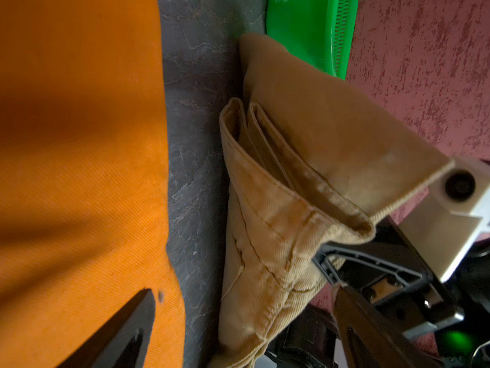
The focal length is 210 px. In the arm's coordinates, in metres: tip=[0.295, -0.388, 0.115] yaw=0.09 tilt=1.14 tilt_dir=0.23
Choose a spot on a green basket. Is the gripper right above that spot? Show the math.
Green basket: pixel (311, 19)
Spot straight below the gripper: (136, 252)
Gap right in the picture ≈ 0.239 m
Gap up in the picture ≈ 0.162 m
Picture right, in the arm's axes = (cos(yaw), sin(yaw)) = (cos(0.09), sin(0.09)) = (0.996, 0.090)
Picture up, in the arm's axes = (-sin(yaw), cos(yaw)) = (-0.090, 0.996)
Move = gap right * picture right + gap up * picture up = 0.239 * (0.996, 0.090) + 0.162 * (-0.090, 0.996) = (0.223, 0.183) m
Target = tip + move = (0.295, -0.388) + (0.223, 0.183) = (0.518, -0.205) m
Length of the move = sqrt(0.223^2 + 0.183^2) = 0.288 m
Lined up (within 0.02 m)? 0.288 >= 0.02, so no
